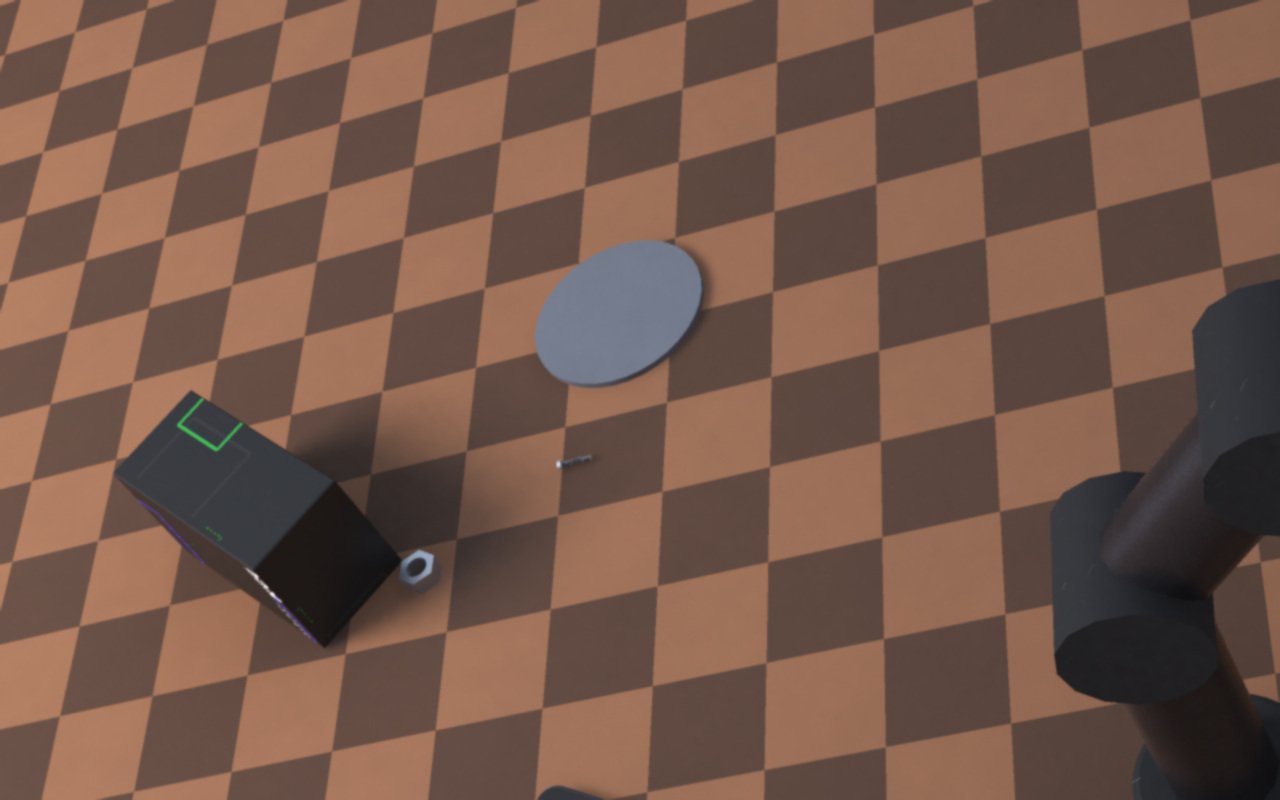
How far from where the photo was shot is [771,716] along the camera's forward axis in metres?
1.238

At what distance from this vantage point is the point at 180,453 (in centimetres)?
141.1

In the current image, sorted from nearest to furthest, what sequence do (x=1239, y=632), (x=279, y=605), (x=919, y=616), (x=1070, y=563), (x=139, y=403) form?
(x=1070, y=563), (x=1239, y=632), (x=919, y=616), (x=279, y=605), (x=139, y=403)

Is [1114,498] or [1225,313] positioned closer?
[1225,313]

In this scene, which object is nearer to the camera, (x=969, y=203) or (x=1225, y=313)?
(x=1225, y=313)

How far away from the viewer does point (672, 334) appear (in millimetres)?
1416

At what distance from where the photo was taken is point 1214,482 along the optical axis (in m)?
0.877

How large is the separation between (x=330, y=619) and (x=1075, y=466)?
40.2cm

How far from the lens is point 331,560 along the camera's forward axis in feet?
4.483

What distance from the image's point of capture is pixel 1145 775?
3.592 feet

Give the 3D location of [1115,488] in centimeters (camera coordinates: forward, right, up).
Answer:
(97.9, 17.8, -3.3)

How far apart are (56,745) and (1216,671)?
690 millimetres

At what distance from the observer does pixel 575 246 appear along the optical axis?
149.9cm

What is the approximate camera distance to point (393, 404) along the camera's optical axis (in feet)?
4.858

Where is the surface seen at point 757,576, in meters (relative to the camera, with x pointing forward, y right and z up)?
(1.294, 0.058, -0.087)

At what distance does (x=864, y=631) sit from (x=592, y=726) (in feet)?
0.470

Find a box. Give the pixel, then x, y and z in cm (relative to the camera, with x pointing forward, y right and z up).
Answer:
(259, 517), at (135.4, -19.7, -6.1)

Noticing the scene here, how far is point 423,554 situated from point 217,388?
0.235m
